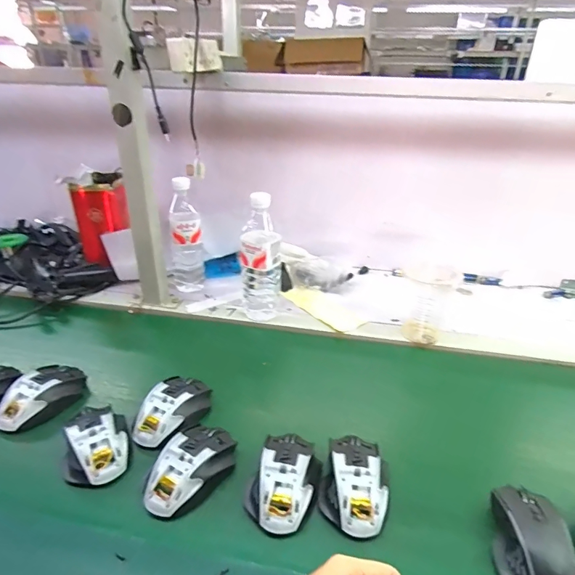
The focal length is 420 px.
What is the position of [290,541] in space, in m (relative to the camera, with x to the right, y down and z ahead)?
(0.003, 0.253, 0.415)

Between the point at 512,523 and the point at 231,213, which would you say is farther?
the point at 231,213

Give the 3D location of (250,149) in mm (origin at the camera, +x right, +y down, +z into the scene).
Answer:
(-79, -296, 900)

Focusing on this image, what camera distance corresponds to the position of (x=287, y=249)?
38.97 inches

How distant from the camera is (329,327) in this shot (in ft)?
2.496

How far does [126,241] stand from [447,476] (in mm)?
744

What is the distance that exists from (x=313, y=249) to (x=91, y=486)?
2.206 ft

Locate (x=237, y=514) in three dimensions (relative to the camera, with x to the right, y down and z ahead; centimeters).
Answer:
(-5.2, 23.8, 43.7)

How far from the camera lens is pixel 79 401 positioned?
0.585m

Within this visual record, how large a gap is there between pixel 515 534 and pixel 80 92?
1.418 meters

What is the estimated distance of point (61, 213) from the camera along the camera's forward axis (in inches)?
41.85

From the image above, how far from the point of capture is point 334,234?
38.43 inches

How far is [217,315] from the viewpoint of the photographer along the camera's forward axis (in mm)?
790

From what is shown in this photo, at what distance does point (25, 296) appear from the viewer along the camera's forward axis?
809mm

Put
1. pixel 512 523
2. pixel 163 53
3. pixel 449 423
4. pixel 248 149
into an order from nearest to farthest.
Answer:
pixel 512 523, pixel 163 53, pixel 449 423, pixel 248 149

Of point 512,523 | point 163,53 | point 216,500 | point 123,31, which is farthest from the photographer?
point 163,53

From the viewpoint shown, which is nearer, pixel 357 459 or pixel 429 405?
pixel 357 459

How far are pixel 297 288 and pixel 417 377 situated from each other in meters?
0.297

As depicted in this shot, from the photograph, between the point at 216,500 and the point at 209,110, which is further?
the point at 209,110

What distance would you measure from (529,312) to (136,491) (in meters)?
0.776

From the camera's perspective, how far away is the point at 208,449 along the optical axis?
0.472 metres

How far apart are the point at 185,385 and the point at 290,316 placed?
0.270m

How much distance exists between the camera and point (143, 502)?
0.436 metres
